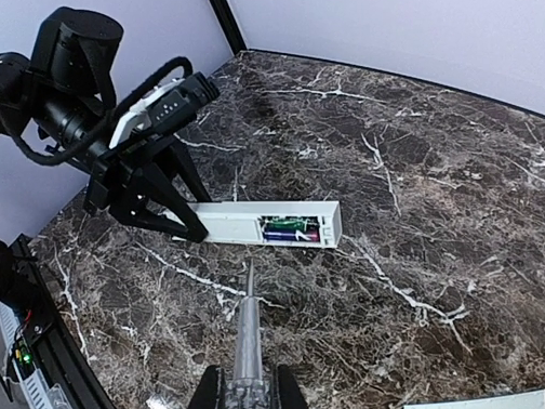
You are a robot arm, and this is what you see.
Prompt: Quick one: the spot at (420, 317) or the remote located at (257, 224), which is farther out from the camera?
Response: spot at (420, 317)

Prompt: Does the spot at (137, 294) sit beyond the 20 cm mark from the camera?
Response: Yes.

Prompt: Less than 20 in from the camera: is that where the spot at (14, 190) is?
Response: No.

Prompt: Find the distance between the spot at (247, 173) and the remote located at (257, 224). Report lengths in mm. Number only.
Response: 317

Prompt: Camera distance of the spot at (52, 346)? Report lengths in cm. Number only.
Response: 48.2

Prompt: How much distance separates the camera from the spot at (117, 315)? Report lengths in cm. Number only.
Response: 48.9

